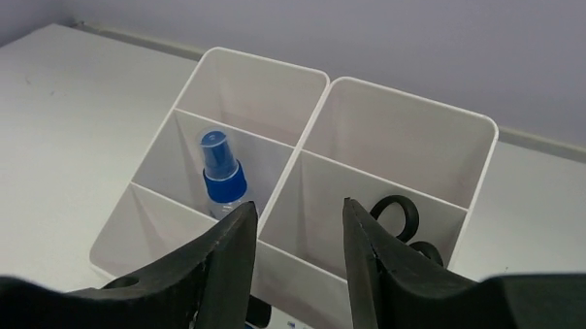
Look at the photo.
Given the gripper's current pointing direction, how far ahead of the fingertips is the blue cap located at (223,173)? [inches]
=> approx. 1.9in
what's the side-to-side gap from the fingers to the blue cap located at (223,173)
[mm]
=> 43mm left
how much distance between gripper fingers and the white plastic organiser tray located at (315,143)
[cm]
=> approx. 8.9cm
